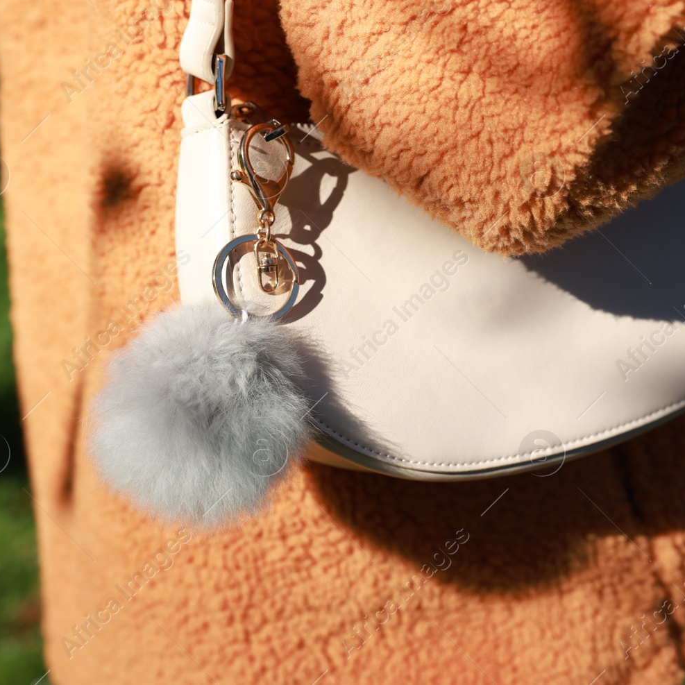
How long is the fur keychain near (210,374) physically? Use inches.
~5.8 inches
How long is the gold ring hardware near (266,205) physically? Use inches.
~2.5 inches
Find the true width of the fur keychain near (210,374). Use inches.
~2.8 inches
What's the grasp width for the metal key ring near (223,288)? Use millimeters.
~33 millimeters
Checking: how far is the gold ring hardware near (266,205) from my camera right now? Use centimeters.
~44.2 centimeters
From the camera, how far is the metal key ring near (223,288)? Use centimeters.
~44.1 centimeters
